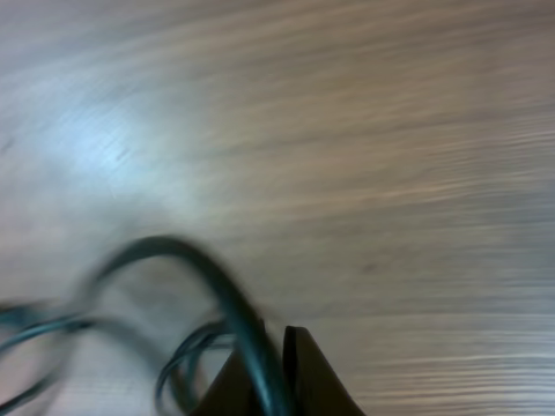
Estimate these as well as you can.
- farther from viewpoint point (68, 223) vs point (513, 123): point (68, 223)
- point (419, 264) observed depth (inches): 10.6
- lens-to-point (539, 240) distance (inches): 10.0
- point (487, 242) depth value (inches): 10.2
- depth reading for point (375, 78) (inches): 10.2
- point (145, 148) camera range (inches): 11.6
